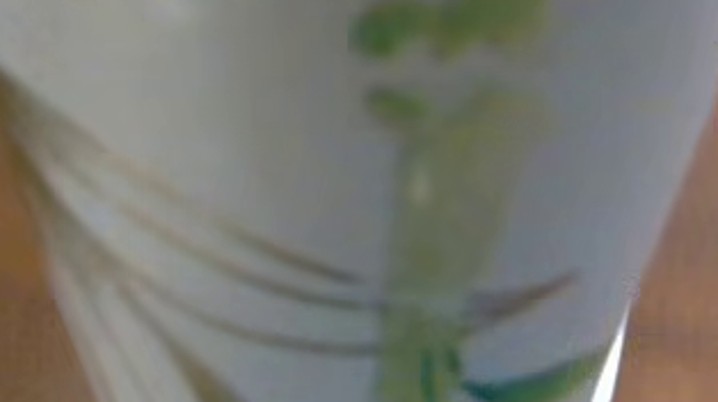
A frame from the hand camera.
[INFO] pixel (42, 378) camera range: 0.300 meters
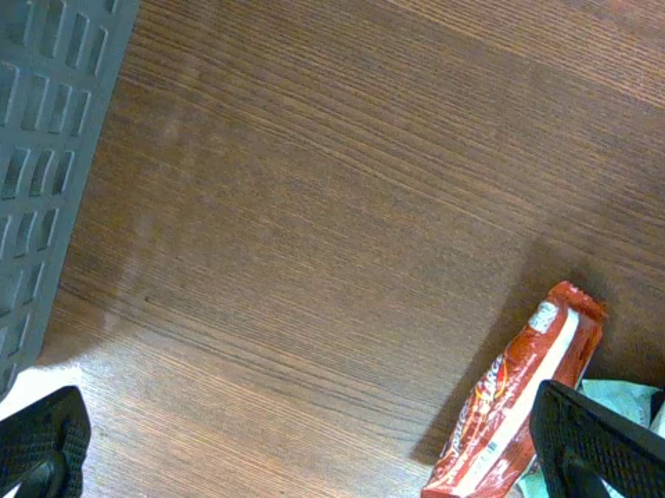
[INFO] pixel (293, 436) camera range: 0.335 meters
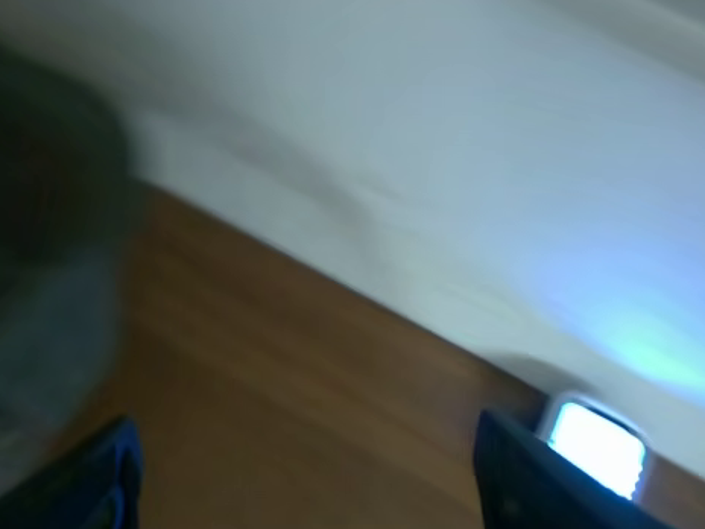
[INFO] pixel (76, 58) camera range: 0.452 meters
